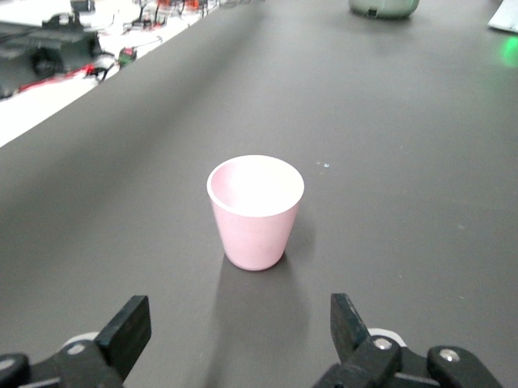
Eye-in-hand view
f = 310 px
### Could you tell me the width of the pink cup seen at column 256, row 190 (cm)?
About 6.8 cm, judging by the image.

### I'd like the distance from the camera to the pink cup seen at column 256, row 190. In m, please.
It's roughly 0.290 m from the lens.

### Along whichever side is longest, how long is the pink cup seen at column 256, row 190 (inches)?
I'd put the pink cup seen at column 256, row 190 at 3.9 in.

